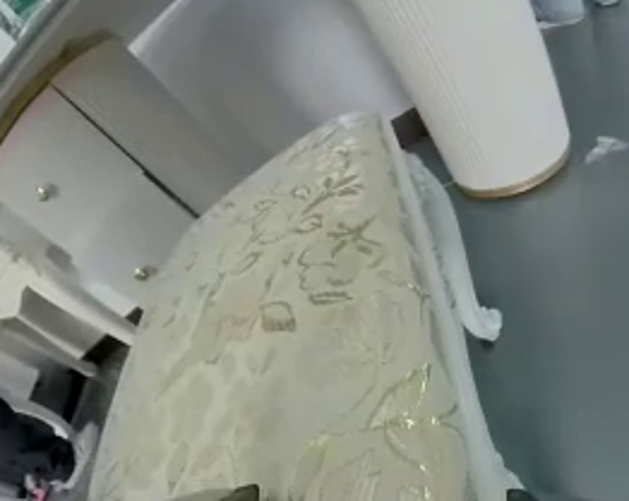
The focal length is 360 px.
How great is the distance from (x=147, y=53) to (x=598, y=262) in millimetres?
1169

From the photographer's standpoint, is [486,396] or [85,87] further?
[85,87]

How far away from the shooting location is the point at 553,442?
350mm

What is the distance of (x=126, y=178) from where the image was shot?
616 mm

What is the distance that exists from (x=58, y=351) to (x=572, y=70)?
7.795 feet

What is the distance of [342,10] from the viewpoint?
0.898m

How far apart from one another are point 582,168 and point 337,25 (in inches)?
27.64

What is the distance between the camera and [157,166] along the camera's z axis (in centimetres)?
64.7

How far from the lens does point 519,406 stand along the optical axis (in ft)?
1.351

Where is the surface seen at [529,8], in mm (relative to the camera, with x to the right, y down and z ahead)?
(342, -436, 518)

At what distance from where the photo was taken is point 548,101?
1.913ft

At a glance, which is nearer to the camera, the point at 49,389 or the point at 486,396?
the point at 486,396

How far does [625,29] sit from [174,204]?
53.12 inches

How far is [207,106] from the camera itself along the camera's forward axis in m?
1.049

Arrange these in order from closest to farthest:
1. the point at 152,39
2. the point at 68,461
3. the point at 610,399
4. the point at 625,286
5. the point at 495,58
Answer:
the point at 610,399, the point at 625,286, the point at 495,58, the point at 152,39, the point at 68,461

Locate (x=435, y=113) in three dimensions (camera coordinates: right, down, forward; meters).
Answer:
(0.221, -0.268, 0.665)

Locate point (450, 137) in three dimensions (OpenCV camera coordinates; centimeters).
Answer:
(25.7, -22.9, 68.2)

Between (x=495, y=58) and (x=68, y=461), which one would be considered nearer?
(x=495, y=58)

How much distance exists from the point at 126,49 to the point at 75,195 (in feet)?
1.035

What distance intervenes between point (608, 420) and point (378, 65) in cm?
98.8

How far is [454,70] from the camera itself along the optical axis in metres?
0.567

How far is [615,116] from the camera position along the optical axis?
2.084 ft

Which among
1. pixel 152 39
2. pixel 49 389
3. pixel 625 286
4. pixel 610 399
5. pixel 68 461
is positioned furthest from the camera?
pixel 49 389
